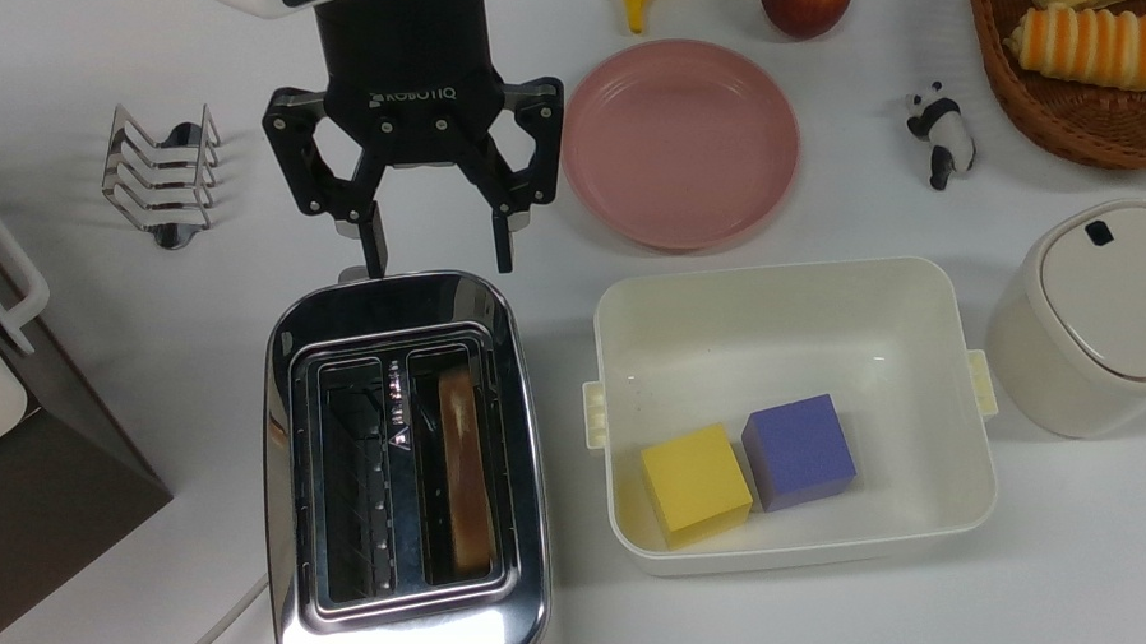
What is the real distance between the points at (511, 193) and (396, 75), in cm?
9.5
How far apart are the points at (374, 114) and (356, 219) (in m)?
0.06
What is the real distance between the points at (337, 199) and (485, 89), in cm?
10.0
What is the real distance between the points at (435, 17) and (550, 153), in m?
0.10
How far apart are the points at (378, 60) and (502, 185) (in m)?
0.10
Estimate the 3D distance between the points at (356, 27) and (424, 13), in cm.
2.9
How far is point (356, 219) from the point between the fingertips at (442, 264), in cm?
5.5
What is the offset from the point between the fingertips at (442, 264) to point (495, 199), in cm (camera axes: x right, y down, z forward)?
3.4, -3.3, -3.7
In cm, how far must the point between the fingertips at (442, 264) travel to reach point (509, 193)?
6.6
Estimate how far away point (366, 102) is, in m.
0.53
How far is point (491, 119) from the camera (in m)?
0.54
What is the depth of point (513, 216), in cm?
58.0
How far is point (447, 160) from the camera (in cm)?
55.2
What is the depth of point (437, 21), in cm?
48.6
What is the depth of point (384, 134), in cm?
53.2
